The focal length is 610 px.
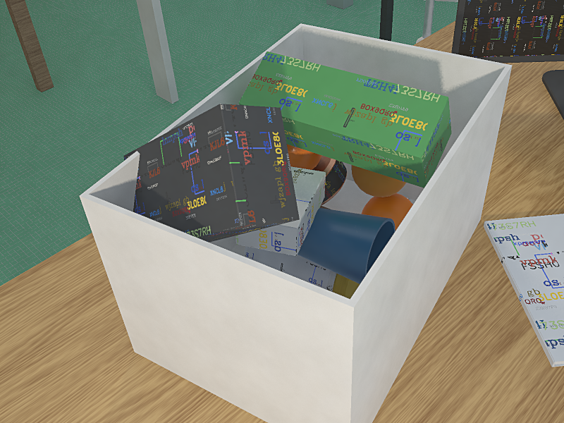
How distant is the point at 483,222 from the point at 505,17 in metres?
0.334

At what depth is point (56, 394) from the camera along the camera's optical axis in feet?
2.077

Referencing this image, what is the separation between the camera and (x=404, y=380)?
62.2 centimetres

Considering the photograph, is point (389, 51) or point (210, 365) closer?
point (210, 365)

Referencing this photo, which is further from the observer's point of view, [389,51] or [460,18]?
[460,18]

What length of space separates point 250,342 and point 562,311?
0.362 metres

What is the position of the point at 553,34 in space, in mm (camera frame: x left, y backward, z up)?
(-410, -927, 267)

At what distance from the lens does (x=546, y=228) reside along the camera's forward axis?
76.4 centimetres

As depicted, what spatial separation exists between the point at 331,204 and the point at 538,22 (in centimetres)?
42.6

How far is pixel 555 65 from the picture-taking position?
109.1 cm

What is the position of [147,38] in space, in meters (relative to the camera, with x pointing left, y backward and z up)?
(0.564, -2.575, 0.727)

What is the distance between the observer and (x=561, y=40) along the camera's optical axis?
932mm

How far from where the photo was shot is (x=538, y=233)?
2.489ft

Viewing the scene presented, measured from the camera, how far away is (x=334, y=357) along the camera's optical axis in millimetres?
464

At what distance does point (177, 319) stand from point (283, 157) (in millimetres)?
186

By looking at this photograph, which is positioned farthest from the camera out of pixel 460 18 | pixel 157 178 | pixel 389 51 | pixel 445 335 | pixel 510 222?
pixel 460 18

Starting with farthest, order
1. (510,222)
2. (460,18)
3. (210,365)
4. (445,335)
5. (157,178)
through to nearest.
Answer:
(460,18) > (510,222) > (445,335) > (210,365) > (157,178)

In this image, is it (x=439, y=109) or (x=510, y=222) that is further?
(x=510, y=222)

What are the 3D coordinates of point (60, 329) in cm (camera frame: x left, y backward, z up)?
(25.2, -69.8, -13.4)

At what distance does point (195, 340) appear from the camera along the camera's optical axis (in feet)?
1.878

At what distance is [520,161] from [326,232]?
42.1cm

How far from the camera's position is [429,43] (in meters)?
1.183

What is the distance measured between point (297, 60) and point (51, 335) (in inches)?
16.11
